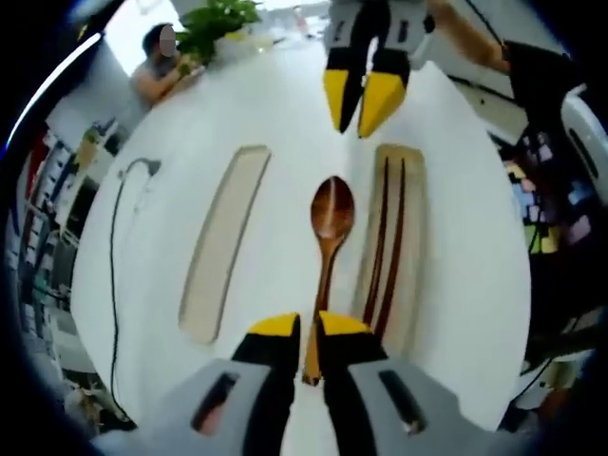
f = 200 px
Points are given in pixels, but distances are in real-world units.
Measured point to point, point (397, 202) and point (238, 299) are 6.9 inches apart.
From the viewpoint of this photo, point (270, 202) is 8.1 inches away.
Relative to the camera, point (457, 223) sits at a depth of 6.0 inches.
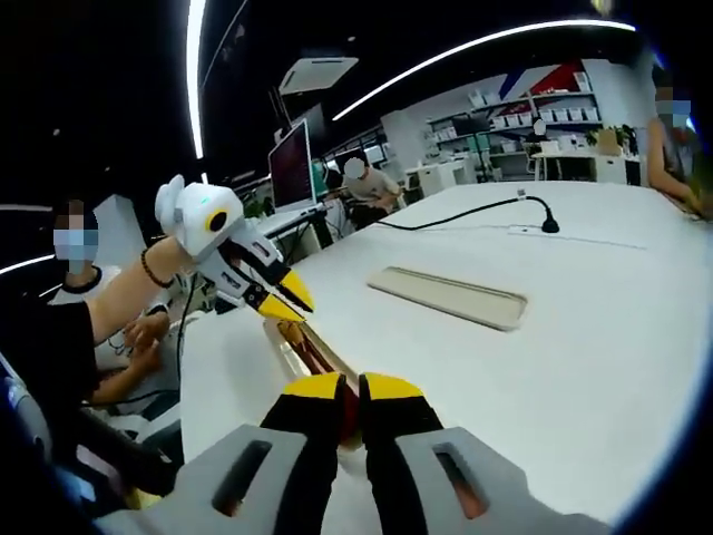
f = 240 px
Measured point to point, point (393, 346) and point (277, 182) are 28.9 inches apart.
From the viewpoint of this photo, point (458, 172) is 123.9 inches away.
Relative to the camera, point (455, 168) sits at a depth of 122.1 inches.
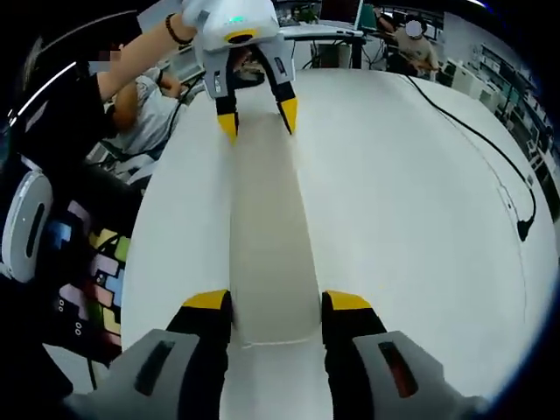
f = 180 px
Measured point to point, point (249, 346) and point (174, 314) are 3.0 inches apart.
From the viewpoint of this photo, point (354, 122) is 9.0 inches away.
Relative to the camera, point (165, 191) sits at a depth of 8.4 inches.
